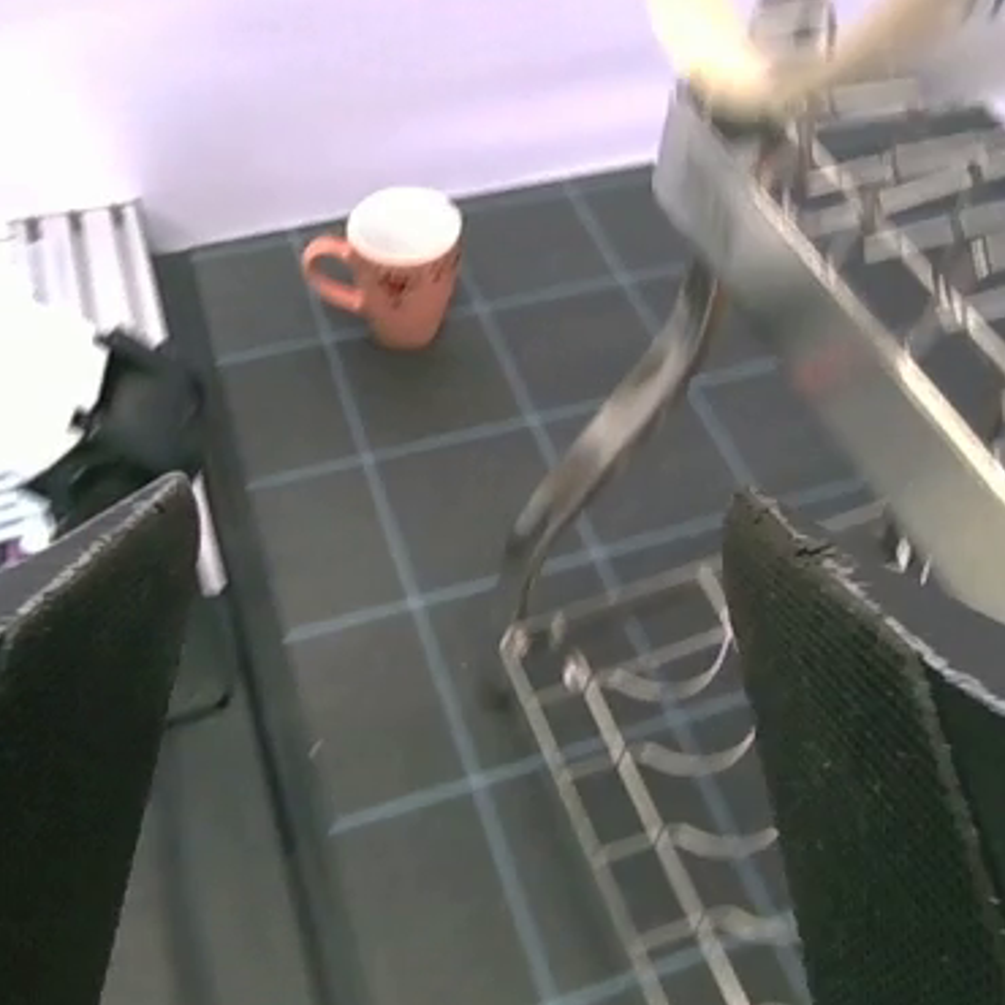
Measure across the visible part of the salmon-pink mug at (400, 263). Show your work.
Actual span ≈ 8.7 cm
Edge pixels: (351, 214), (447, 310)
Span in pixels = sqrt((447 - 351)^2 + (310 - 214)^2) = 136 px
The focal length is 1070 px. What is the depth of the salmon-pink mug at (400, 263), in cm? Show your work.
Distance = focal length * actual span / span in pixels = 1070 * 8.7 / 136 = 68.4 cm
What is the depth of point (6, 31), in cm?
67.4
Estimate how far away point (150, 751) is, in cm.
13.0
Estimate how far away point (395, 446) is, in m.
0.659
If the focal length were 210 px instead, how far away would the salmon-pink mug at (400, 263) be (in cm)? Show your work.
Distance = focal length * actual span / span in pixels = 210 * 8.7 / 136 = 13.4 cm
